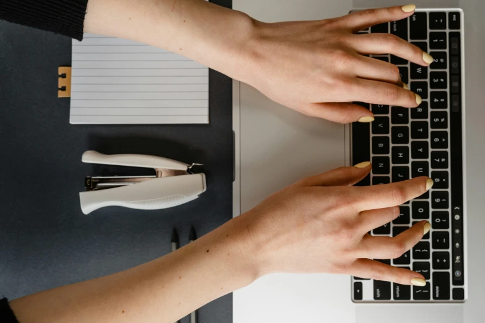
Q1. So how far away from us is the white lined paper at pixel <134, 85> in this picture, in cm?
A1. about 42.0 cm

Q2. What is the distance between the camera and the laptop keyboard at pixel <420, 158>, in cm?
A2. about 40.2 cm

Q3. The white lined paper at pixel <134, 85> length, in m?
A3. about 0.135 m

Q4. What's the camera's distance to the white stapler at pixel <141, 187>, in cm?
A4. about 40.9 cm

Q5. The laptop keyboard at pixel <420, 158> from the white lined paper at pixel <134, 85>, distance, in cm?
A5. about 28.3 cm

